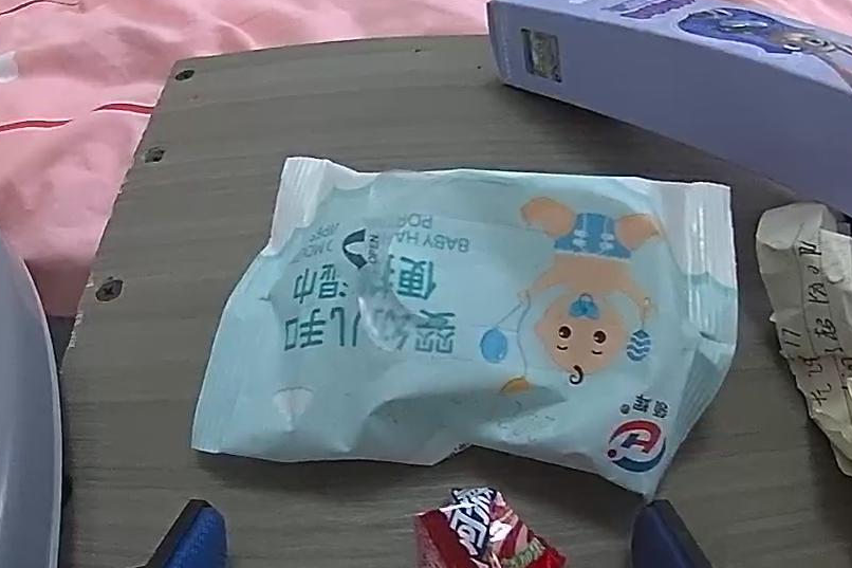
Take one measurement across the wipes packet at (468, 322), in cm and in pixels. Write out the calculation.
Actual size ≈ 5.5 cm
Endpoints: (457, 451), (483, 170)
Apparent size = √((483 − 457)² + (451 − 170)²) = 282 px
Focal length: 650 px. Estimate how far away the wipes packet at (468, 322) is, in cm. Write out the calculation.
Distance = focal length × actual size ÷ apparent size = 650 × 5.5 ÷ 282 = 12.7 cm
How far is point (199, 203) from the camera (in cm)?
17.9
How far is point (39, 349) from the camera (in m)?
0.132
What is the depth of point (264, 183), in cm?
18.2
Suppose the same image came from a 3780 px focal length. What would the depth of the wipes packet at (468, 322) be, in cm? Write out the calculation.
Distance = focal length × actual size ÷ apparent size = 3780 × 5.5 ÷ 282 = 73.7 cm
